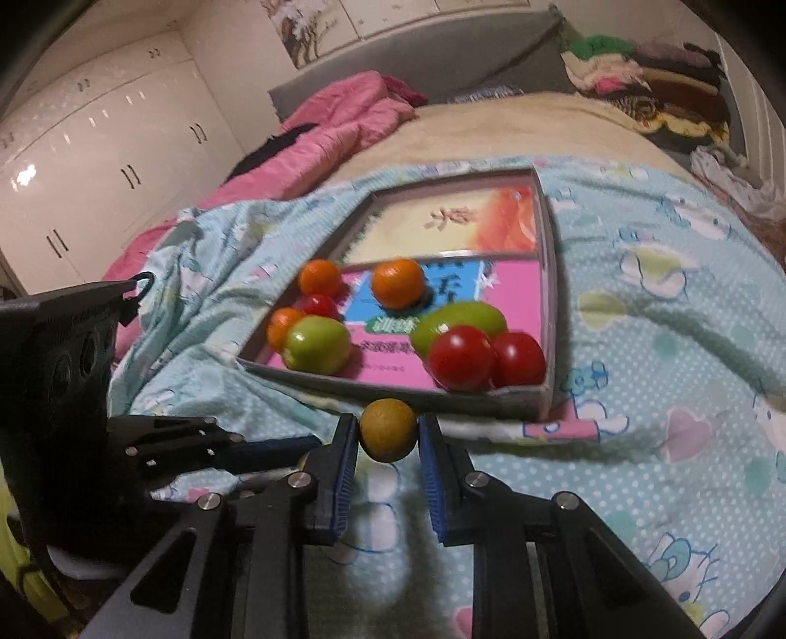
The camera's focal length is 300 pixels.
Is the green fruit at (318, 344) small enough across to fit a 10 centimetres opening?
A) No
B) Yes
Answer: B) Yes
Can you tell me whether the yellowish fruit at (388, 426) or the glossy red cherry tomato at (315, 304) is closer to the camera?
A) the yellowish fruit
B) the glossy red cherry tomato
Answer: A) the yellowish fruit
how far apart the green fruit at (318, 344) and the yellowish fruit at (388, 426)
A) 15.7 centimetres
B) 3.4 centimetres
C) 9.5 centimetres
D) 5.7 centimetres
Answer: C) 9.5 centimetres
